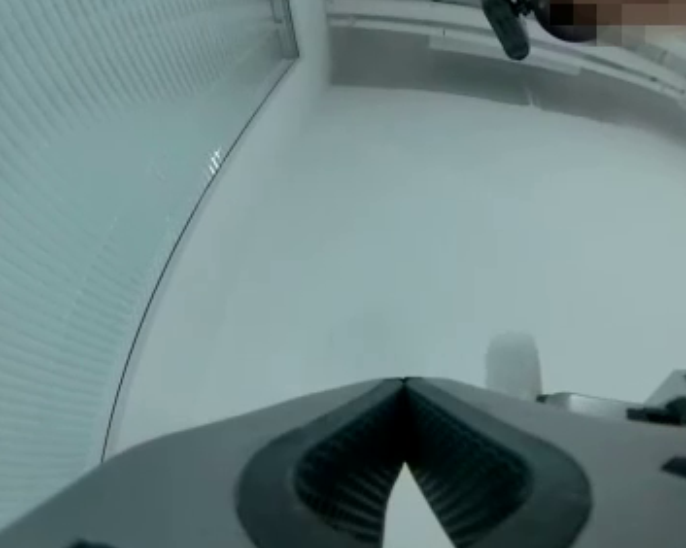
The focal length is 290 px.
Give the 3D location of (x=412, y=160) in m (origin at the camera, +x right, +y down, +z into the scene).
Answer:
(0.279, -0.463, 1.107)

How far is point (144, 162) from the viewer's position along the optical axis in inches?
22.33

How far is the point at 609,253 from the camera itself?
83.0 centimetres

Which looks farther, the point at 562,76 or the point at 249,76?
the point at 562,76

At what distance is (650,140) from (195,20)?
2238mm

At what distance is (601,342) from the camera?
2.372ft

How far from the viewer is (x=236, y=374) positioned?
851 mm

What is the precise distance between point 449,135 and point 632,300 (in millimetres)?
1015

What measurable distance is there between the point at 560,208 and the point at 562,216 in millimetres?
37

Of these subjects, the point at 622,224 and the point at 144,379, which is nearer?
the point at 144,379

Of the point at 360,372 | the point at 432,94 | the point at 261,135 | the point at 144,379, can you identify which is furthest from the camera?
the point at 432,94

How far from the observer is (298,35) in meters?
0.98

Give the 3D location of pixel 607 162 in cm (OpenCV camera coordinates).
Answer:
(127.3, -51.3, 99.9)

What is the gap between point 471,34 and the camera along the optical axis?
1032mm

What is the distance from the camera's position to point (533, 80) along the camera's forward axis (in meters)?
1.30

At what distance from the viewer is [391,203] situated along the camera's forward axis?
1.03 m

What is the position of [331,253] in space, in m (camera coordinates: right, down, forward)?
(-0.039, -0.067, 0.974)

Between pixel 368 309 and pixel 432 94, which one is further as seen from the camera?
pixel 432 94

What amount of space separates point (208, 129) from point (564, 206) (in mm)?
1279

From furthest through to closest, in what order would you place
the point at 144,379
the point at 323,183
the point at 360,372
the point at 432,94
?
the point at 432,94 > the point at 323,183 > the point at 360,372 > the point at 144,379

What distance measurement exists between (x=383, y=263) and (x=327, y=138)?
655mm

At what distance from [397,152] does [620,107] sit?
1.61 m

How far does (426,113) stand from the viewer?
122.9 cm
